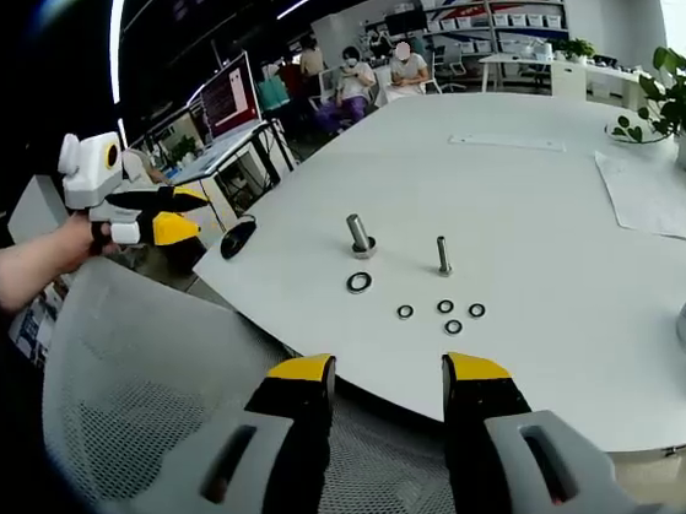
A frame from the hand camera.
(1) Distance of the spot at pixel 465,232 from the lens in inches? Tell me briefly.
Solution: 13.6 inches, roughly.
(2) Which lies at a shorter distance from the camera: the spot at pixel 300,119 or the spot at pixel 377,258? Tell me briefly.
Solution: Looks like the spot at pixel 377,258.
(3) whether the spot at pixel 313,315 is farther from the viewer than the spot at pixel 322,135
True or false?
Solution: False.
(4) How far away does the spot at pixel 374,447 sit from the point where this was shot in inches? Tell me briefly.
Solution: I'd estimate 8.0 inches.
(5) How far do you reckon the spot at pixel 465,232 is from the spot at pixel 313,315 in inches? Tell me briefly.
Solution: Roughly 9.7 inches.
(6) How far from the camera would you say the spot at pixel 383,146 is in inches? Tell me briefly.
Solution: It's 26.7 inches away.
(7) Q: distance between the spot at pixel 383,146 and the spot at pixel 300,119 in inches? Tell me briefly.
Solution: 117.7 inches or so.
